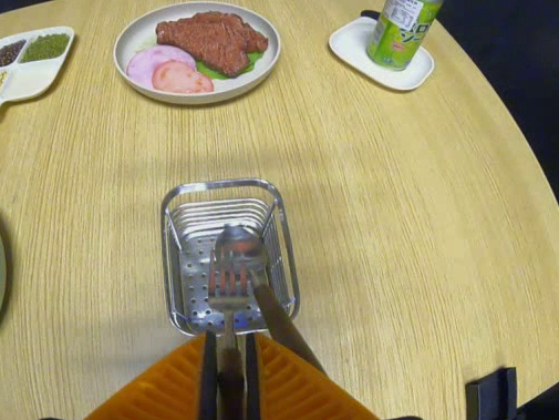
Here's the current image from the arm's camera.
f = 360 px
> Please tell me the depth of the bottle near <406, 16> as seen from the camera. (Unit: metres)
0.347
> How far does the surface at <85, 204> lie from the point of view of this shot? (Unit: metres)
0.312
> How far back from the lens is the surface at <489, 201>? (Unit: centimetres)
36.9
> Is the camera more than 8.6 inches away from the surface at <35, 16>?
yes
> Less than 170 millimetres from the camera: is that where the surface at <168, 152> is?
no
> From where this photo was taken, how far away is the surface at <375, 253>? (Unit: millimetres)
327
